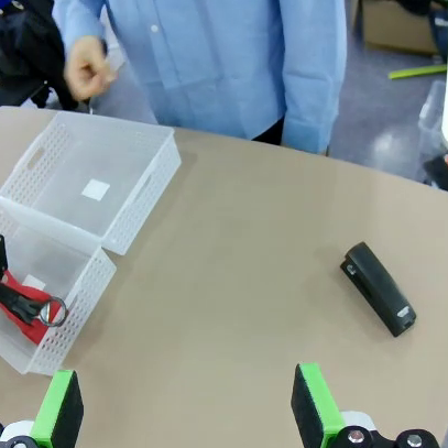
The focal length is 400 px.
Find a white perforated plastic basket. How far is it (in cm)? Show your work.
Location: (94, 175)
Opposite edges: (53, 236), (124, 120)
Span in the image = √((124 − 53)² + (236 − 120)²) = 136 px
Actual span ≈ 23.3 cm
Depth = focal length × actual span / span in the image = 400 × 23.3 / 136 = 68.5 cm
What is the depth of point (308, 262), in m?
0.51
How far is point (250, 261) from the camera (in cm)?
54.2
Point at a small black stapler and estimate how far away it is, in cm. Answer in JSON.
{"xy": [362, 266], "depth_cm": 43.7}
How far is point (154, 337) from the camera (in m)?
0.54
